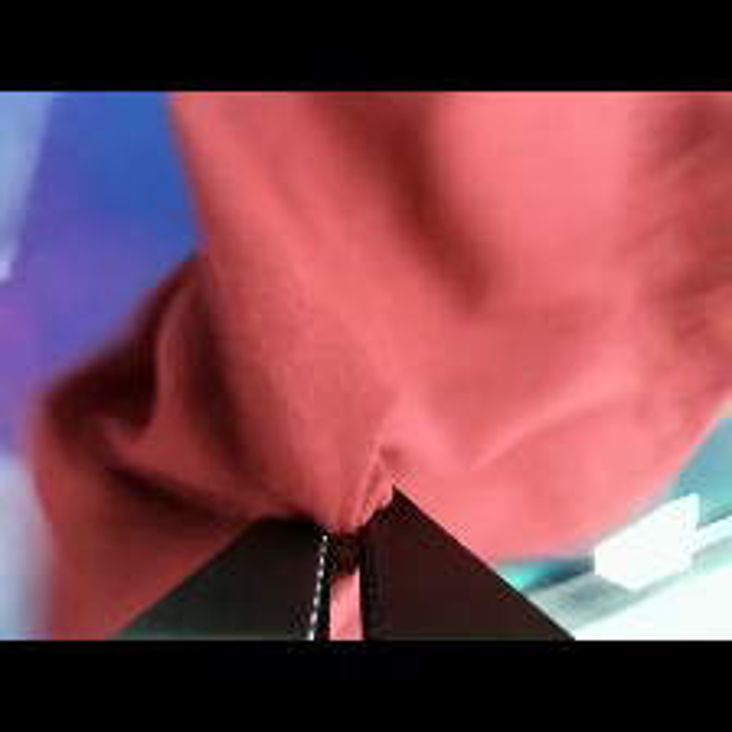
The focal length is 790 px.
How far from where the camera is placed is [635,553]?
47.2cm

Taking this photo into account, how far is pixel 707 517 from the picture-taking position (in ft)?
1.644

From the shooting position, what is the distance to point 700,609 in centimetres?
51.6

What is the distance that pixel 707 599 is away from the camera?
518 millimetres

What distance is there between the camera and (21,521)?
26.8 centimetres

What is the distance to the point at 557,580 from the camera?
44.0 centimetres

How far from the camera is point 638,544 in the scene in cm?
47.1
